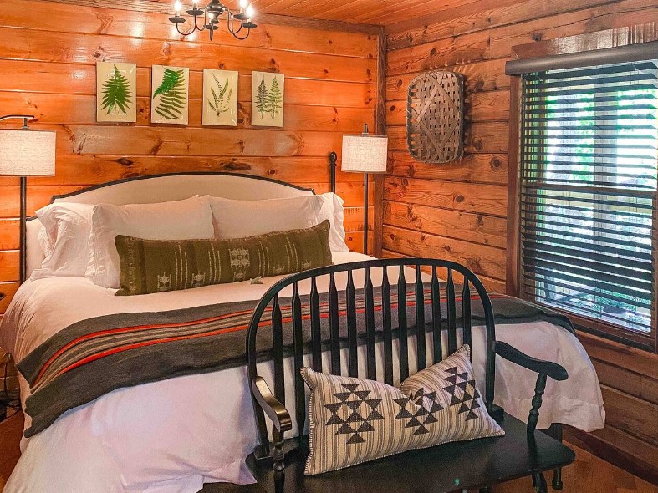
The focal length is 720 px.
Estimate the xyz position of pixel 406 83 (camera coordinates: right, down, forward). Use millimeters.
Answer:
(507, -1065, 4675)

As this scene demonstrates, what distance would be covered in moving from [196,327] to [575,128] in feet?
6.66

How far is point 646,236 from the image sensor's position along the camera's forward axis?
3033mm

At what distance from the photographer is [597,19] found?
10.6ft

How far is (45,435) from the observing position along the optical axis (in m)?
2.04

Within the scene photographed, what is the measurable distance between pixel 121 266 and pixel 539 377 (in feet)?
6.22

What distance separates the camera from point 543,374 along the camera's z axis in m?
2.34

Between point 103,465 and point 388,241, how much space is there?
3.22m

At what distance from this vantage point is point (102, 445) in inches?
79.9

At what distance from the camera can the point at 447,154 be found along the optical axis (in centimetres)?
417

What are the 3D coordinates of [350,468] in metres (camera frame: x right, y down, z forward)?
(0.06, 0.65, 2.09)

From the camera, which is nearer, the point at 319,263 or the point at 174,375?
the point at 174,375

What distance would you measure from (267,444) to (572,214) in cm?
199

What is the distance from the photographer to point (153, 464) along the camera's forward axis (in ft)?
6.86

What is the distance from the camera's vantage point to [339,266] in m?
2.29

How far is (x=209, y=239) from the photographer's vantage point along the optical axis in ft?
11.6

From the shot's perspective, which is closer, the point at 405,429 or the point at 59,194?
the point at 405,429

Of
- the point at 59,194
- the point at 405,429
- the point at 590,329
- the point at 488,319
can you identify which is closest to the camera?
the point at 405,429

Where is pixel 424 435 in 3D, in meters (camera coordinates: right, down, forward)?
(0.29, 0.57, 2.16)

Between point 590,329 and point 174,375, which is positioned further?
point 590,329

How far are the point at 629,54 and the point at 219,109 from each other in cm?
235

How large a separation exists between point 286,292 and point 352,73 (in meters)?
2.11

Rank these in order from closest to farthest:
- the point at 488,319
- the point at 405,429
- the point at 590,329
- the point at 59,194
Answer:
the point at 405,429
the point at 488,319
the point at 590,329
the point at 59,194
